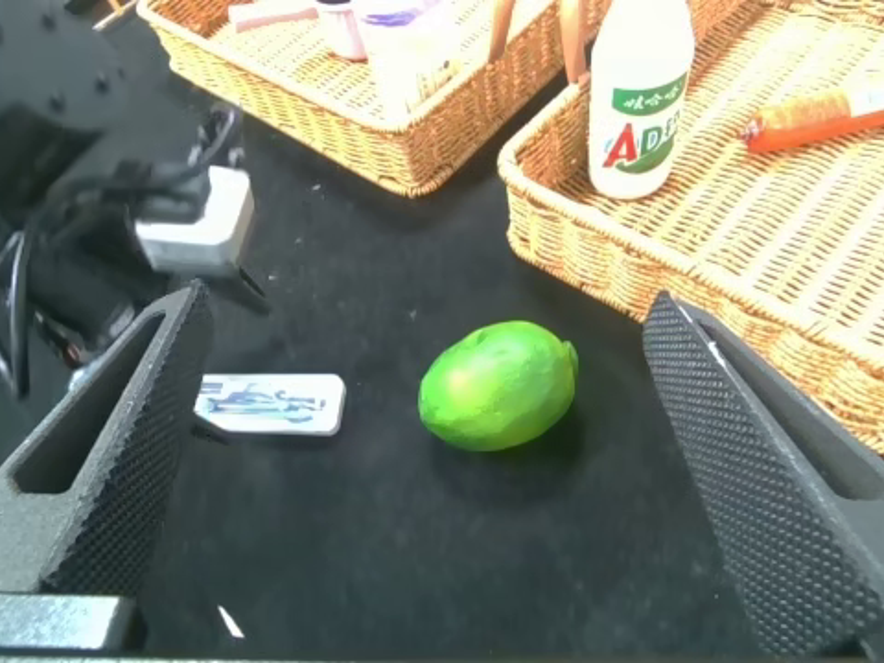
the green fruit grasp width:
3.2 in
